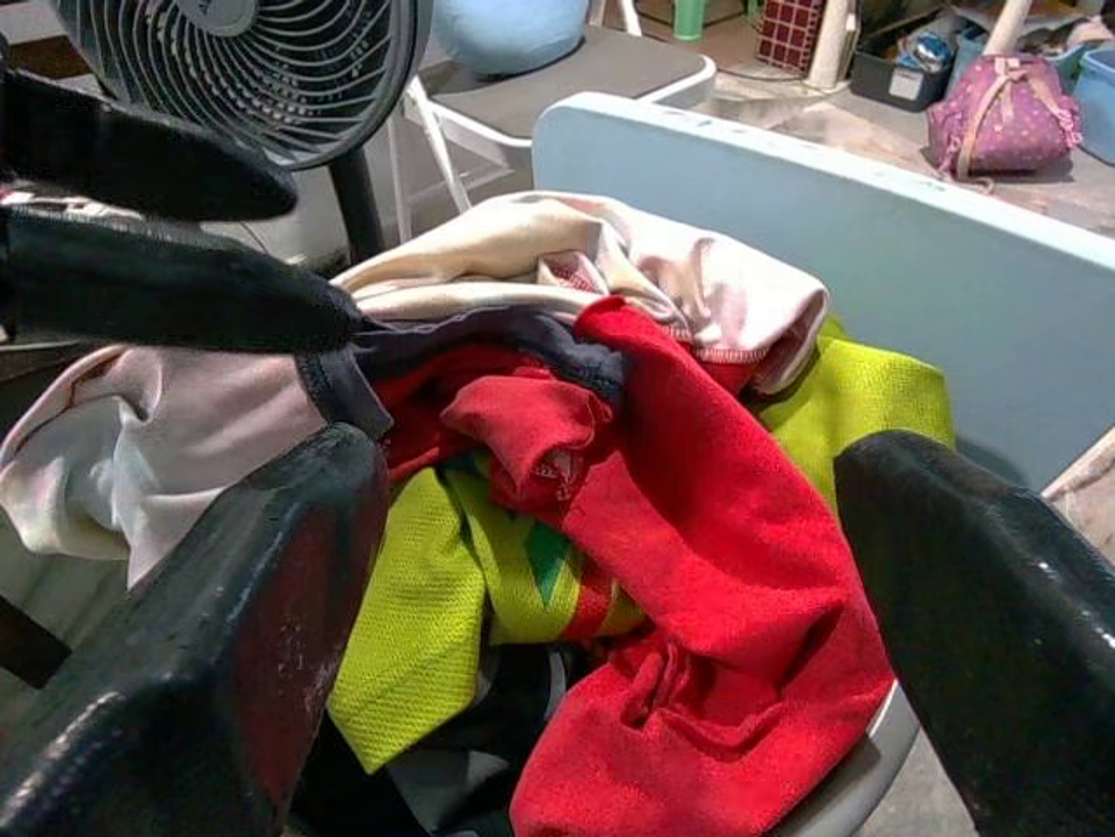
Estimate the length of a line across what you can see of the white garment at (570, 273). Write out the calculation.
Physical span ≈ 18.8 cm
Edge pixels: (406, 242), (820, 321)
Apparent span = √((820 - 406)² + (321 - 242)²) = 421 px
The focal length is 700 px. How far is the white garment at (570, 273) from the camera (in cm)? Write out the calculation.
Distance = focal length · physical span / apparent span = 700 · 18.8 / 421 = 31.3 cm
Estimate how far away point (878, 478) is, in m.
0.091
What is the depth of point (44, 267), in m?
0.136
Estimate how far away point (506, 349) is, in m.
0.283
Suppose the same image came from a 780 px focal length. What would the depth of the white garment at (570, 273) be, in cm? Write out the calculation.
Distance = focal length · physical span / apparent span = 780 · 18.8 / 421 = 34.8 cm
